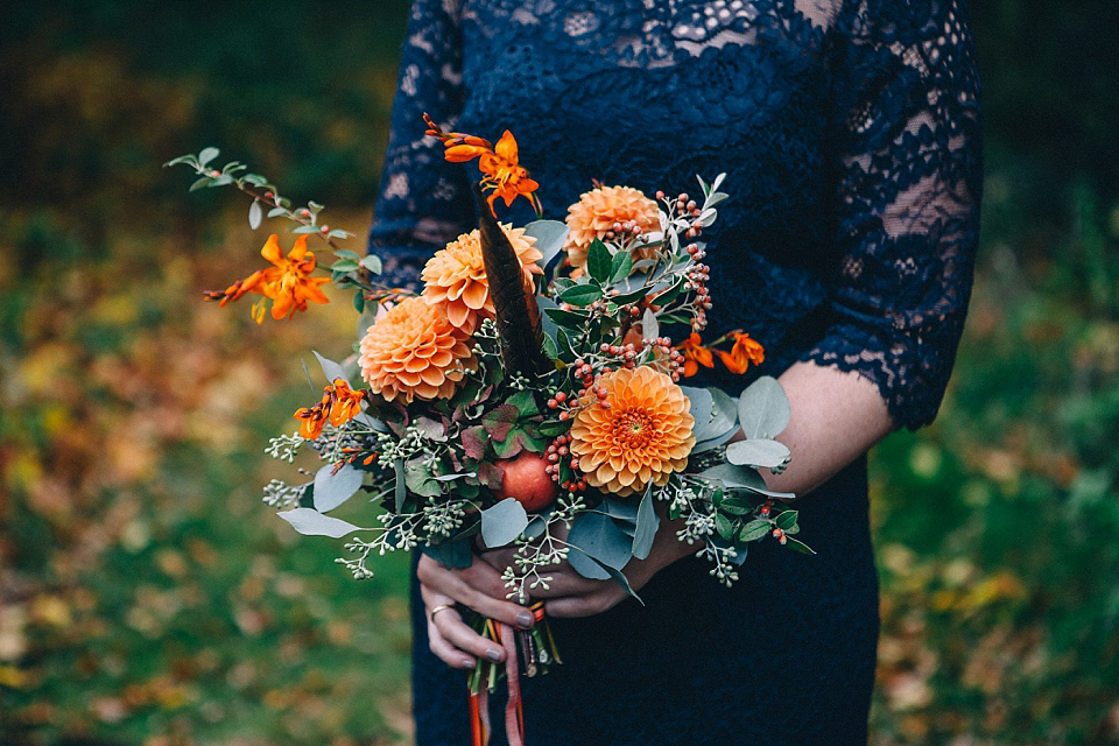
Can you tell whether the orange dahlia located at (633, 431) is broader than 50 millimetres? Write 1 for yes and 0 for no. 1
The crocosmia flower located at (280, 280): how long? 80 millimetres
is the crocosmia flower located at (280, 280) over 26 millimetres wide
Write 1 for yes and 0 for no. 1
What distance is the brown feather located at (512, 298) from the camera at? 743 millimetres
